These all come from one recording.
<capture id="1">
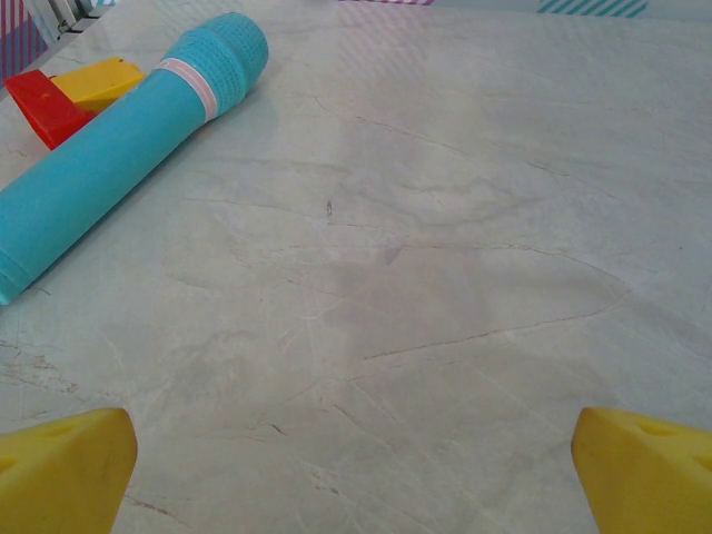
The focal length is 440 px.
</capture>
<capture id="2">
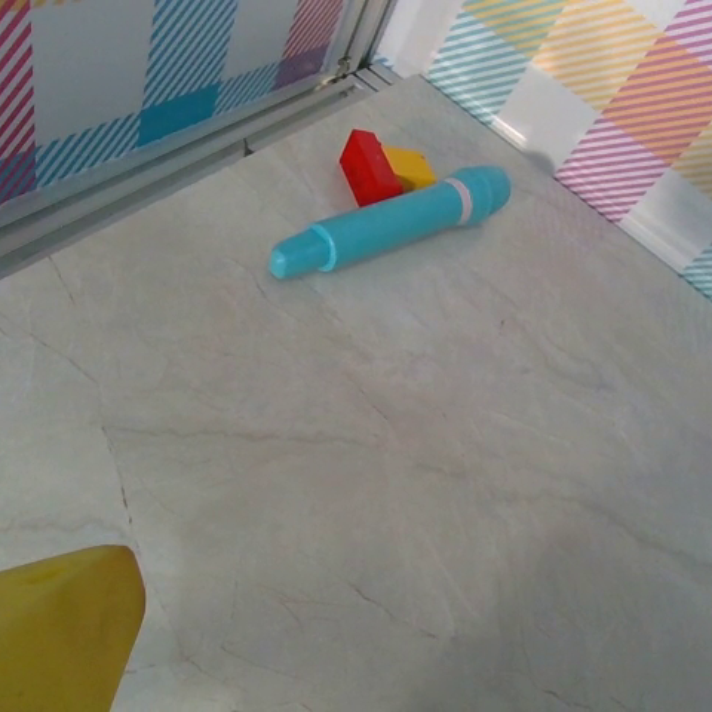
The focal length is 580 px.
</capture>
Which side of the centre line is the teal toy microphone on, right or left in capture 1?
Left
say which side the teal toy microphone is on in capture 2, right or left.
Right
